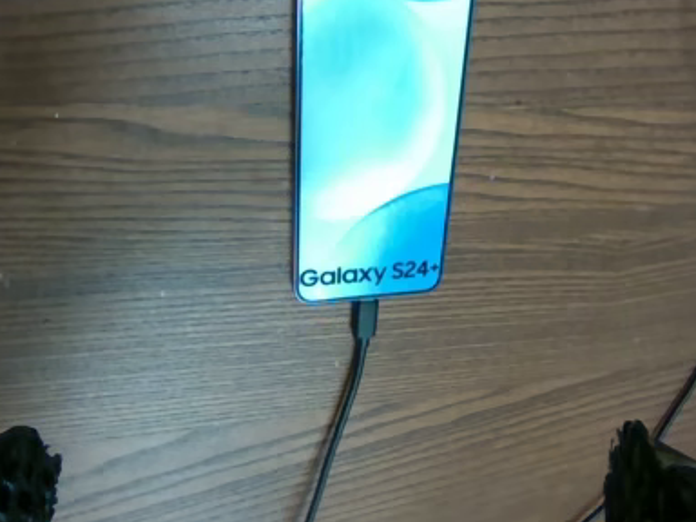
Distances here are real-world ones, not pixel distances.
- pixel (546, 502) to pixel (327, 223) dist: 28 cm
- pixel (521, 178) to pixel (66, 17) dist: 21 cm
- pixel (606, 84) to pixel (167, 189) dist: 22 cm
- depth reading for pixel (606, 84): 29 cm
